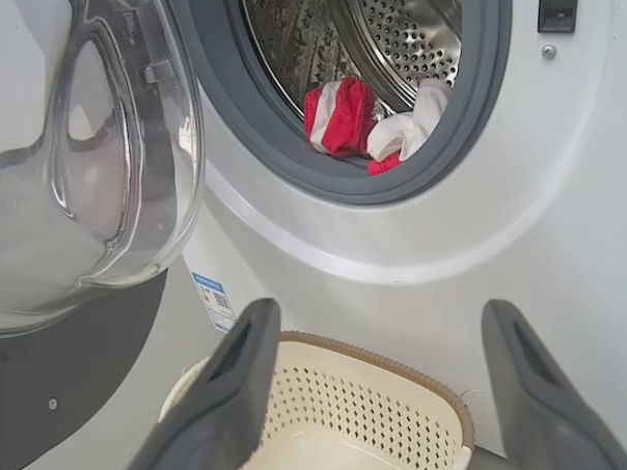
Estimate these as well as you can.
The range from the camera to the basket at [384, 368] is 50.5 cm.
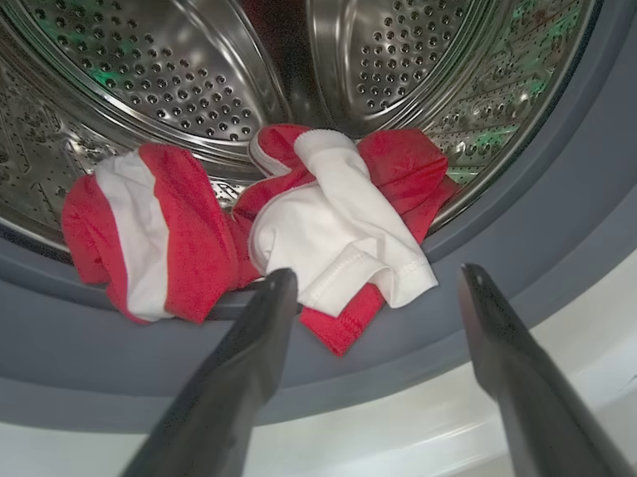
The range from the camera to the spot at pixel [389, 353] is 19.1 cm.
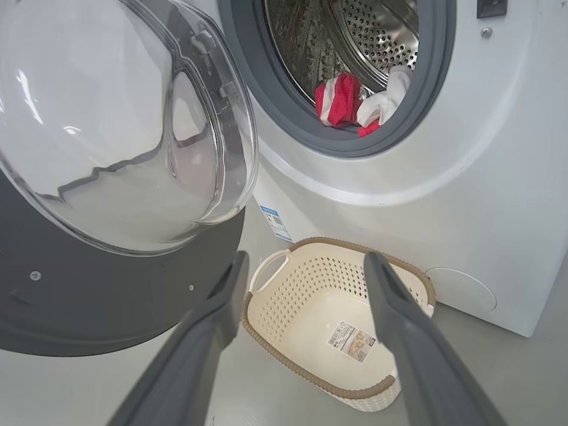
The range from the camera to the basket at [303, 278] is 57.6 cm.
